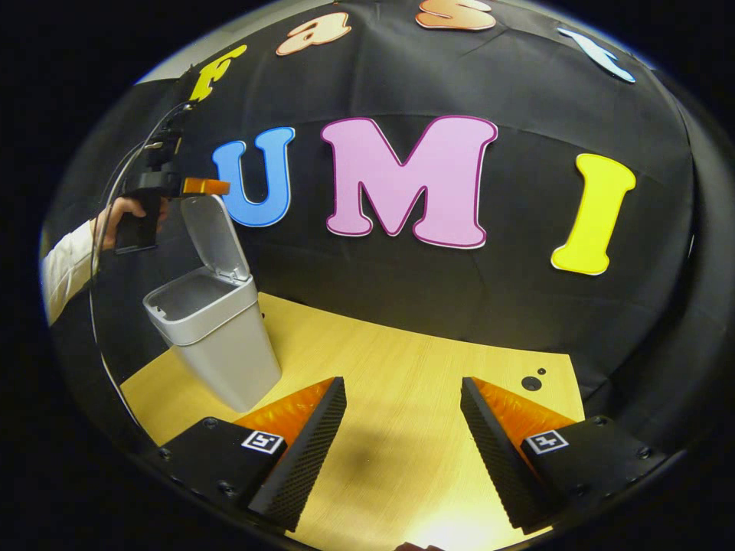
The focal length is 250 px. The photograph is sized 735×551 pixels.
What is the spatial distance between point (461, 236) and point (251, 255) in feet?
2.217

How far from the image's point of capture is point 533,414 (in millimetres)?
76

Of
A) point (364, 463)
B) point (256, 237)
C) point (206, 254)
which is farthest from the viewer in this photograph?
point (256, 237)

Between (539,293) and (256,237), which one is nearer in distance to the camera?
(539,293)

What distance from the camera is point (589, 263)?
347 mm

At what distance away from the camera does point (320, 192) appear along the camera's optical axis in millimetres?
532

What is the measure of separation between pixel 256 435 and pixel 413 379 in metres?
0.527

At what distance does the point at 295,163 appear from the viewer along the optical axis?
51.2 centimetres

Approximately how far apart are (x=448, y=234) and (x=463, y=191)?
4.07 inches

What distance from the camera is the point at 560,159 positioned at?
0.942 feet

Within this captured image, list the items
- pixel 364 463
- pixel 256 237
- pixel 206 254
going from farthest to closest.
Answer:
1. pixel 256 237
2. pixel 206 254
3. pixel 364 463

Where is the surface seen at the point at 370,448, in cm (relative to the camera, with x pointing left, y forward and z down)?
(0.7, 36.3, 37.3)

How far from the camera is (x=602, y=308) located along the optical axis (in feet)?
1.222

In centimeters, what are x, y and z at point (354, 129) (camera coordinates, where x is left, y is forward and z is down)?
(3.6, 41.6, -33.2)

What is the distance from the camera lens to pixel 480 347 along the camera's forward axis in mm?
602

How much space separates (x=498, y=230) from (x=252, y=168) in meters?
0.634

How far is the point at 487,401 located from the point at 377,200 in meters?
0.457

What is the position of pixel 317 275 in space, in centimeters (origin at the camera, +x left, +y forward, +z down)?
(14.4, 69.8, -0.2)

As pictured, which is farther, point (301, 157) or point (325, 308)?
point (325, 308)

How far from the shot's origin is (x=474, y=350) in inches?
23.43

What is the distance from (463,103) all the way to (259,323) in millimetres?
610

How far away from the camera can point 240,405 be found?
1.372ft

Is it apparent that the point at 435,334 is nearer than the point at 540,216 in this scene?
No
